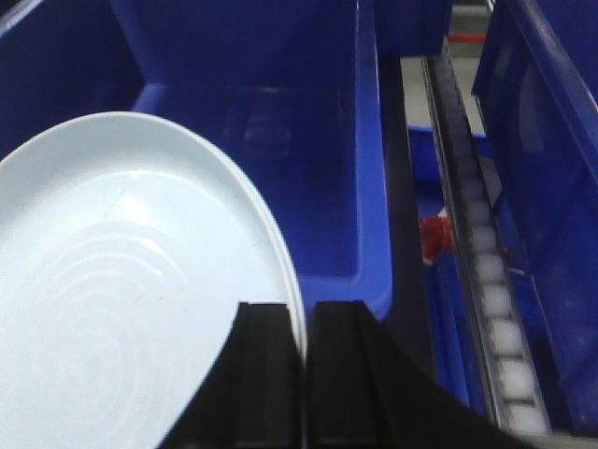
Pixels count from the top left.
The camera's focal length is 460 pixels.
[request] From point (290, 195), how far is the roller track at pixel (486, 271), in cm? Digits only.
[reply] 22.0
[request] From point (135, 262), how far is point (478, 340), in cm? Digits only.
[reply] 35.2
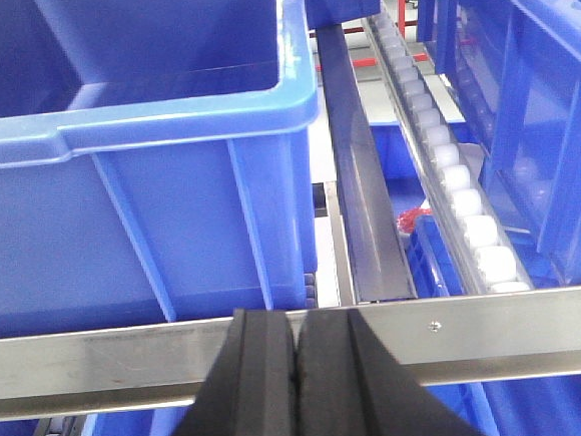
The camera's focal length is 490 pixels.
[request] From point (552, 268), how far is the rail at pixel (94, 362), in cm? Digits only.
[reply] 31.7
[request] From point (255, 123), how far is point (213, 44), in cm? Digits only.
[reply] 47.6
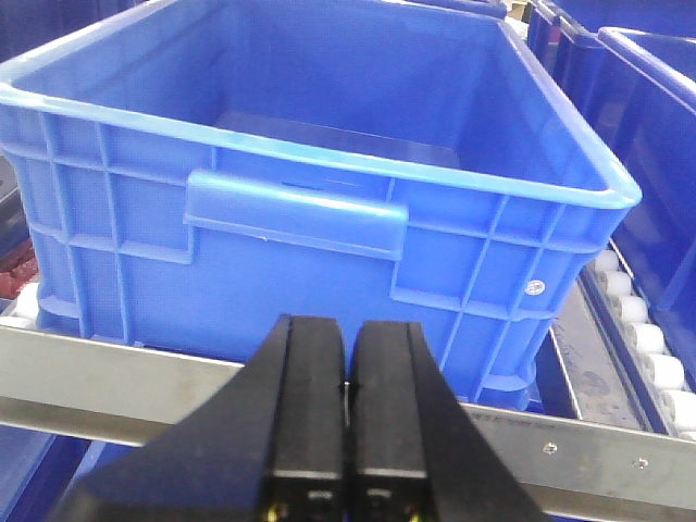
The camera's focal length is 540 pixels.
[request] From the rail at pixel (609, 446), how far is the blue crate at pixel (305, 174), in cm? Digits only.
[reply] 24.8
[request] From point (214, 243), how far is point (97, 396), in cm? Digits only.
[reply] 14.8
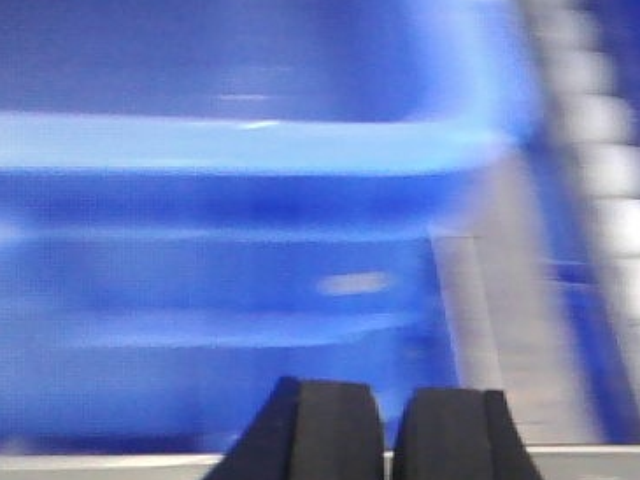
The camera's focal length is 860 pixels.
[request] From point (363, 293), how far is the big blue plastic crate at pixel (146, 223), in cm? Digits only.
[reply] 6.8
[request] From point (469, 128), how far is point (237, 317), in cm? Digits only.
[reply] 9.4
